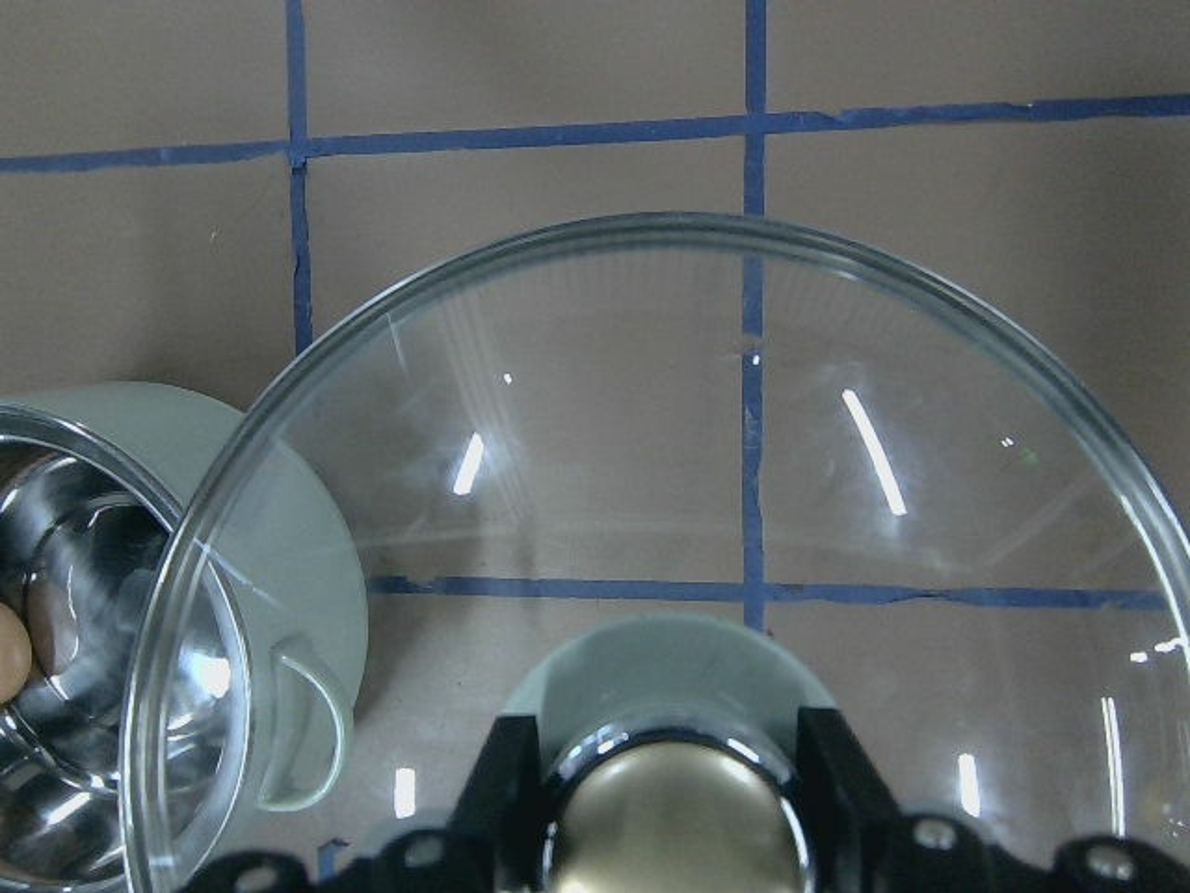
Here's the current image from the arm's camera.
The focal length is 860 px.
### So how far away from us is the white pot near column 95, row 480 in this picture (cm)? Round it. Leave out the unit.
44

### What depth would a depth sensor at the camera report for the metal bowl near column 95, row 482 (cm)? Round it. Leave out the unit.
44

